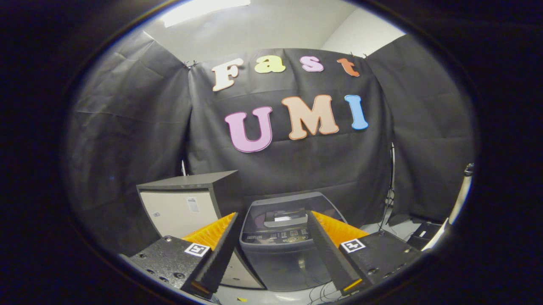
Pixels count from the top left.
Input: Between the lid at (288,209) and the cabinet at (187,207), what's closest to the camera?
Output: The cabinet.
